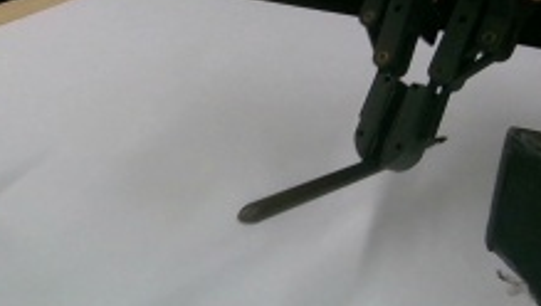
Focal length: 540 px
How far does the slanting pen seen at <307, 188> lie from the point of view of this shot?

8.5 inches

20 inches — is the spot at pixel <384, 114> closer than that to the camera? Yes or no?

Yes

